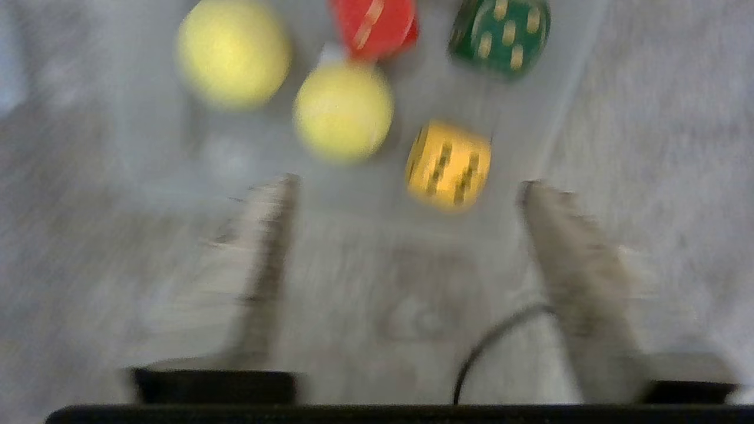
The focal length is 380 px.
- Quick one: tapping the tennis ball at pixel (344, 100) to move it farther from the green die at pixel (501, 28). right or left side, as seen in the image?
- Right.
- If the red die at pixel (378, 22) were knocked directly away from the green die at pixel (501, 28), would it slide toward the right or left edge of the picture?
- Left.
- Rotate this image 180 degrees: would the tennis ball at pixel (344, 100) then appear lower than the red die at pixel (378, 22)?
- No.
